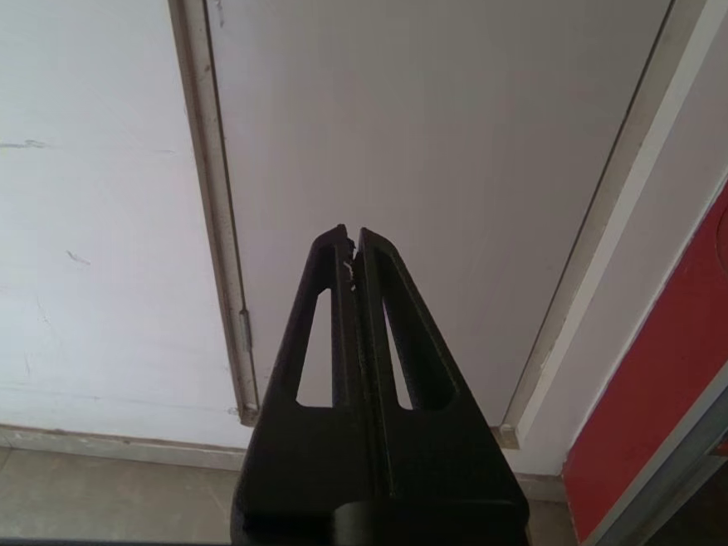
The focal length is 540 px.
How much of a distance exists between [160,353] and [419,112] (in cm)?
63.2

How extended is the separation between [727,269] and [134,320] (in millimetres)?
858

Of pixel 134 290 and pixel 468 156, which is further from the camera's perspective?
pixel 134 290

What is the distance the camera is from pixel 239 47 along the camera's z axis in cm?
63.2

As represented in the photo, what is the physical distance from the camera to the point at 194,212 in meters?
0.756

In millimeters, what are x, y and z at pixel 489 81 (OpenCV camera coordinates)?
(145, -227, 658)

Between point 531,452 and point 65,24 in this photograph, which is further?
point 531,452

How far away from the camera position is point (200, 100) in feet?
2.215

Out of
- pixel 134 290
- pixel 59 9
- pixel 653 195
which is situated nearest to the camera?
pixel 59 9

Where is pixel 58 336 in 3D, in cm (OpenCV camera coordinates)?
(-56.4, 11.7, 94.5)

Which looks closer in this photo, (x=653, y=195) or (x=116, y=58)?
(x=116, y=58)

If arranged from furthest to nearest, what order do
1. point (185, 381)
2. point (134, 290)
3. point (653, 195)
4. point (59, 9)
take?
point (185, 381)
point (134, 290)
point (653, 195)
point (59, 9)

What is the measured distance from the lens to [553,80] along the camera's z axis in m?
0.658

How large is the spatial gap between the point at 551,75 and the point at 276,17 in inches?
12.78

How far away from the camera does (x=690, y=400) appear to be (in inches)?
28.85

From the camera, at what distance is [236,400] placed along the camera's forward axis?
3.489 feet

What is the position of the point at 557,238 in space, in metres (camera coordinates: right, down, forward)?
(0.272, -0.050, 0.809)

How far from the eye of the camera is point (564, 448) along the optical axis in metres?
1.095

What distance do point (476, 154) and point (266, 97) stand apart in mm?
280

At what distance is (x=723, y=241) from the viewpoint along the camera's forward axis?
690 mm

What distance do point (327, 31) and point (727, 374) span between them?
606 millimetres

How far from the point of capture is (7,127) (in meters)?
0.665

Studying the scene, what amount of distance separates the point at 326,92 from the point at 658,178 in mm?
418
